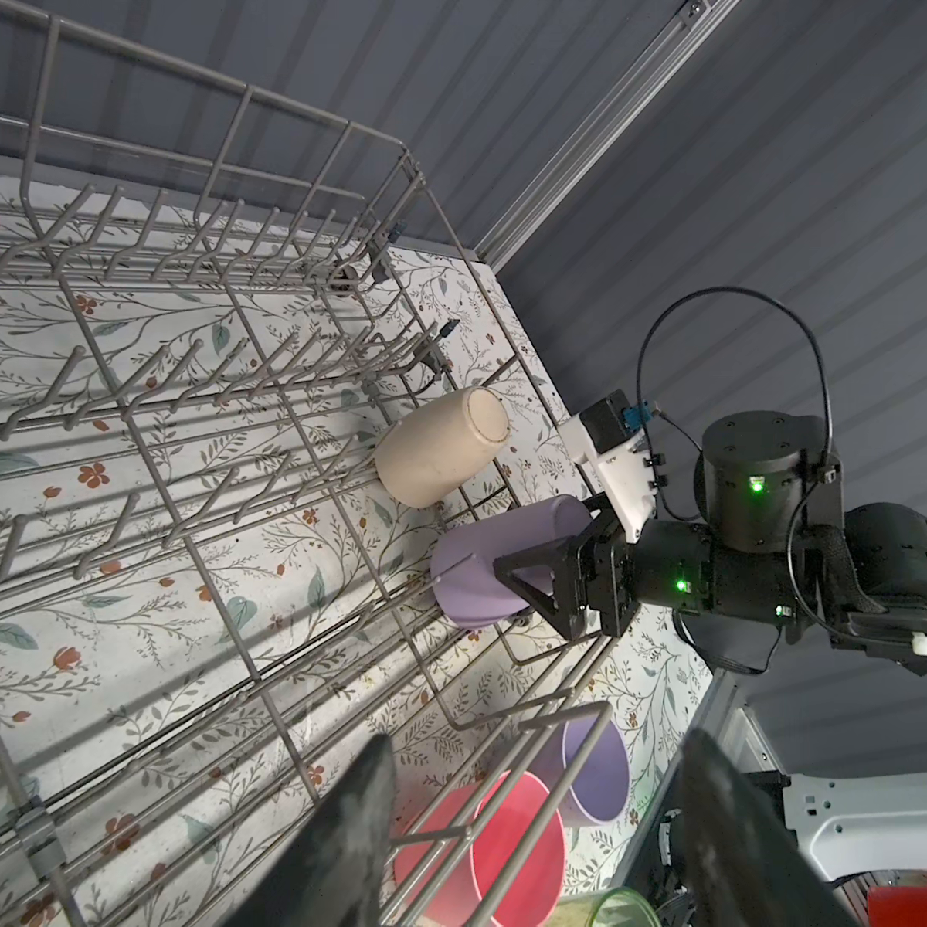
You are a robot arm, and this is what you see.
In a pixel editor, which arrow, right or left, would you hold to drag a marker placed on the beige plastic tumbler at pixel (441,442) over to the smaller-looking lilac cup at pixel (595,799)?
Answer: right
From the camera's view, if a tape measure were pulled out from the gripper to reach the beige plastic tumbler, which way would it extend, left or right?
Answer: left
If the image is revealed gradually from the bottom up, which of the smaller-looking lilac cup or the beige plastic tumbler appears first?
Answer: the smaller-looking lilac cup
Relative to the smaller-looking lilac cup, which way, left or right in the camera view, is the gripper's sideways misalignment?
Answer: left
